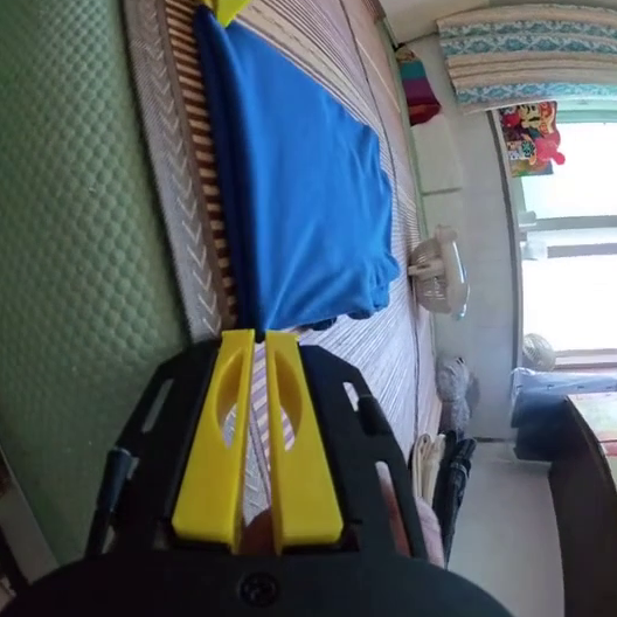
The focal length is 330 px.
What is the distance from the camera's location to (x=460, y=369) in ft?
6.586

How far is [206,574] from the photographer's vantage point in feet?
0.134

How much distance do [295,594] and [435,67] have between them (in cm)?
254.6

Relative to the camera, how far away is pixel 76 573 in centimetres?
3.5

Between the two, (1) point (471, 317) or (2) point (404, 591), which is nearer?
(2) point (404, 591)

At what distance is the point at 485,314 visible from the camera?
2.124 meters

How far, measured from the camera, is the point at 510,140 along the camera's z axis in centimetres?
183.8

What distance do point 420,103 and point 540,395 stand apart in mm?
2076

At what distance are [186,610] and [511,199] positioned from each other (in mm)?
2432

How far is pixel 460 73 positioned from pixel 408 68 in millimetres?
354

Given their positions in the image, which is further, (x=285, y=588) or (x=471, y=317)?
(x=471, y=317)

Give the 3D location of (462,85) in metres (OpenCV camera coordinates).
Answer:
(0.984, -1.372, 1.691)

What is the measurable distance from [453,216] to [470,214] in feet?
0.371

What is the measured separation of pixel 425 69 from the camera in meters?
1.810

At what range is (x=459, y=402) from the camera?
77.75 inches

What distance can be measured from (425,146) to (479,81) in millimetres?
565

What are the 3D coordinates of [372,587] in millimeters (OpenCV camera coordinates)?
(12, 45, 42)

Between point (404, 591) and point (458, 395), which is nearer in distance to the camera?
point (404, 591)

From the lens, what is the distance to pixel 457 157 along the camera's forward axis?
75.96 inches

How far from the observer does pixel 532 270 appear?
2.032m

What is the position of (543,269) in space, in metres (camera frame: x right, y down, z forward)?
(1.655, -0.303, 2.007)
